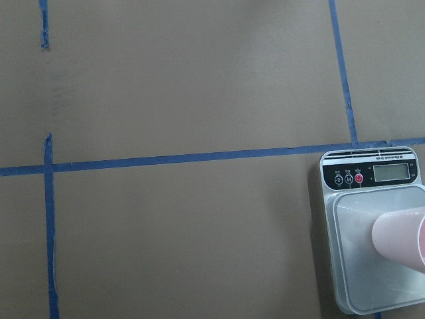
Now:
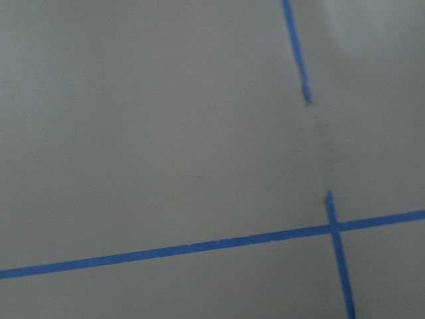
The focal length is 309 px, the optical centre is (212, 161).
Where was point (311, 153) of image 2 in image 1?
[38, 96]
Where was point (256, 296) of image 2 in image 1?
out of view
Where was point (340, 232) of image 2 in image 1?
[52, 173]
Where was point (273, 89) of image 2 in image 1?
[10, 30]
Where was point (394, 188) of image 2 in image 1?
[114, 136]
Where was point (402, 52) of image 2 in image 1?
[144, 16]
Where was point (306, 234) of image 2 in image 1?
[18, 173]
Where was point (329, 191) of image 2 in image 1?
[49, 134]
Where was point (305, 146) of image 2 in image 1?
[33, 89]
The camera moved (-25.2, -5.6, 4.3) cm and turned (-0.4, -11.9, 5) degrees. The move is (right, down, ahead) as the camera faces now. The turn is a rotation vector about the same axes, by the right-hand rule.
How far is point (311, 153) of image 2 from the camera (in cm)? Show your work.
Match in image 1: (38, 96)
Lens distortion: small
Corrected for the turn = (38, 96) rotated by (0.4, 11.9, -5) degrees = (110, 111)
Disparity in x = 110 − 311 = -201 px
Pixels from centre = 110 − 212 = -102 px
Depth = (focal length × move right − pixels from centre × move ahead) / disparity = (309 × (-25.2) − (-102) × 4.3) / (-201) = (-7786.8 − (-438.6)) / (-201) = -7348.2 / (-201) = 36.6 cm
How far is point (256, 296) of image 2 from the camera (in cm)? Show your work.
Match in image 1: out of view, so can't triangulate
Estimated depth ≈ 34.7 cm
